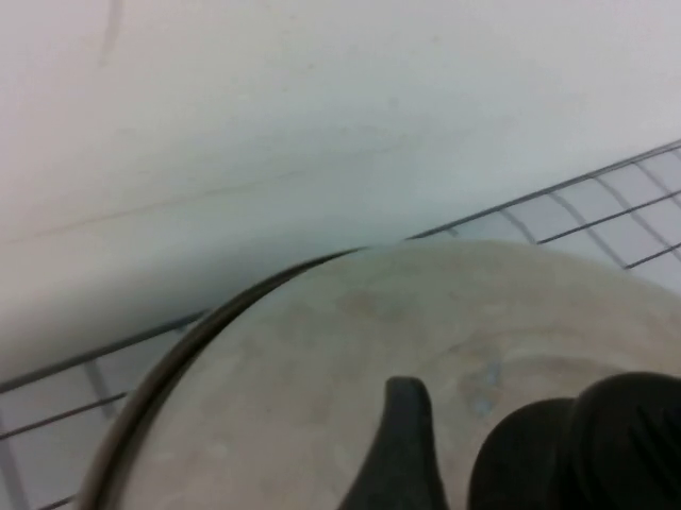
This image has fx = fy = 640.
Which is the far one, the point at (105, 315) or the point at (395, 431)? the point at (105, 315)
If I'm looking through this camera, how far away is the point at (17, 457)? 27.5 cm
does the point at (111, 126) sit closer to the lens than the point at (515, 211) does yes
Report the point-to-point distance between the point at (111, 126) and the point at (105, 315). 10.8 cm
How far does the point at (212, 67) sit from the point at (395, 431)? 18.9 cm
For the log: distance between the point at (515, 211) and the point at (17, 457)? 34.0 cm
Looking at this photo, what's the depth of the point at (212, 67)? 24.2 cm
